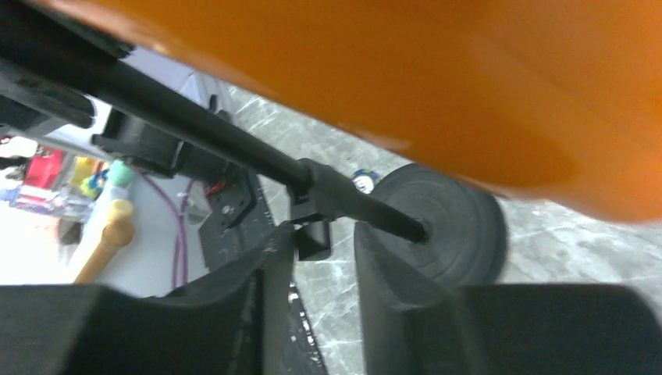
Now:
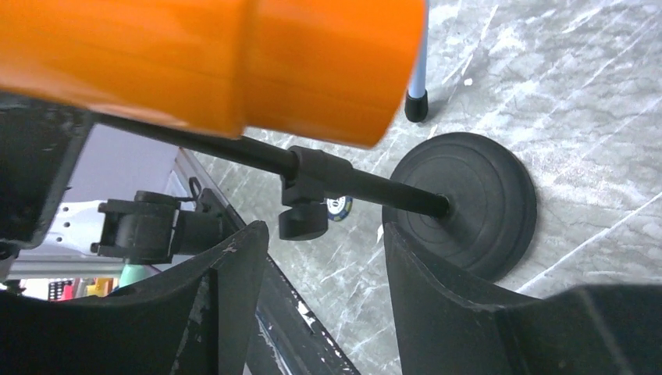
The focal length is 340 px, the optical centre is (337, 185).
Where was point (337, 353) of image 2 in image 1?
[310, 340]
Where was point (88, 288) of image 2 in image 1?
[77, 161]
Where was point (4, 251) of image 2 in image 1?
moved
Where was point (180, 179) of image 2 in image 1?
[198, 86]
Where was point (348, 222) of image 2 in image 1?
hidden
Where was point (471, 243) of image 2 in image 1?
hidden
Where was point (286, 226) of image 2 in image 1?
moved
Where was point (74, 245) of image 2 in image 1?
[70, 135]
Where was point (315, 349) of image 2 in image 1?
[289, 325]
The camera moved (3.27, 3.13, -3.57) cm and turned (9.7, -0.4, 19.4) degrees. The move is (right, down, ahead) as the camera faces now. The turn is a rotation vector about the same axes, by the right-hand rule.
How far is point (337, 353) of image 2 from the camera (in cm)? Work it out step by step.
Same point in image 1: (310, 340)
Lens distortion: small
Corrected for the turn = (310, 340) rotated by (-9.7, 0.4, -19.4) degrees = (378, 415)
Parallax in y = 415 - 353 = 62 px
Pixels from centre = 415 - 185 = 230 px
Depth = (focal length · move down - pixels from centre · move ahead) / parallax = (340 · 3.13 - 230 · (-3.57)) / 62 = (1064.2 - (-821.1)) / 62 = 1885.3 / 62 = 30.4 cm
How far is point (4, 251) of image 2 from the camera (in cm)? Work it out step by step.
Same point in image 1: it moved, so can't triangulate
Depth ≈ 13.2 cm
